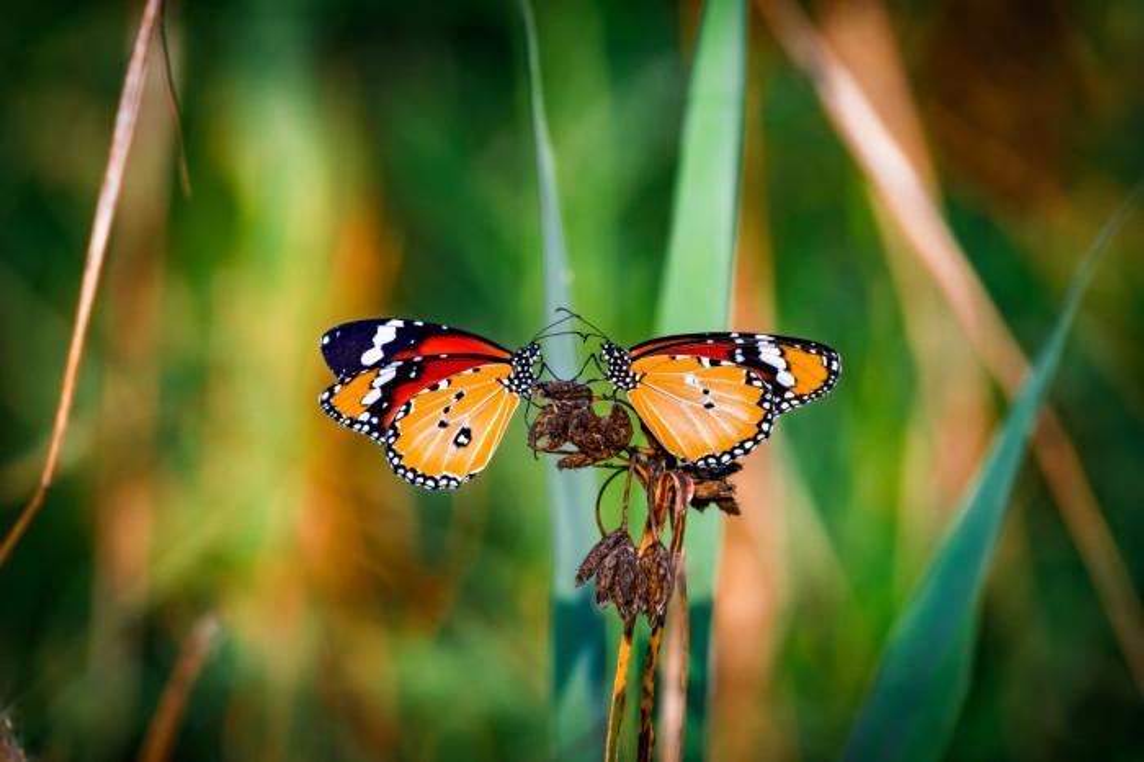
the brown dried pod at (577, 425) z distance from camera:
297 mm
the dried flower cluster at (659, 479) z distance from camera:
297 mm
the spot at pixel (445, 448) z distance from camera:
349 mm
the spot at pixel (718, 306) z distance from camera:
347 mm
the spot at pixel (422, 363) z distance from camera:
347 mm
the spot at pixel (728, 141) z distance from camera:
354 mm
